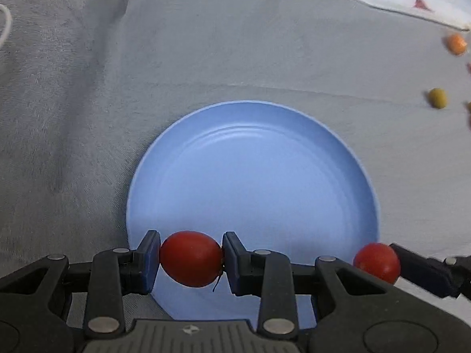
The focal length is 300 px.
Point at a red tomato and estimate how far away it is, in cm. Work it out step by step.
Location: (191, 257)
Endpoints: (191, 231), (191, 287)
Apparent size = 287 − 231 = 56 px
Actual size ≈ 2.6 cm
Depth = focal length × actual size ÷ apparent size = 300 × 2.6 ÷ 56 = 13.9 cm
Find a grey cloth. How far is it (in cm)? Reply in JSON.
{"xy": [4, 168], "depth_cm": 16.0}
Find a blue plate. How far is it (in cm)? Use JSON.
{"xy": [262, 172], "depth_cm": 24.7}
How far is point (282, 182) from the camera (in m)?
0.24
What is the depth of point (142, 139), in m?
0.26
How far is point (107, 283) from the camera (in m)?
0.08
